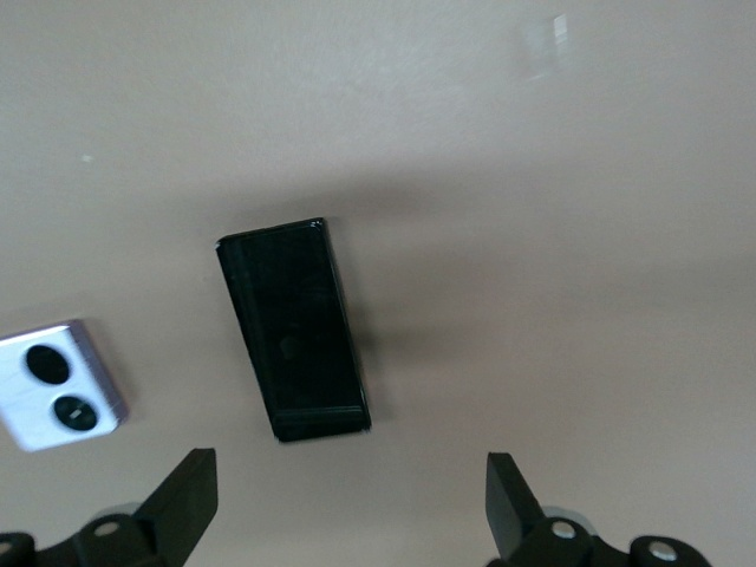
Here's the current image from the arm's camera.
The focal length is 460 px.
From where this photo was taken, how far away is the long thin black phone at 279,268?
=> That's 294mm.
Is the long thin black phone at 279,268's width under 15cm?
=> Yes.
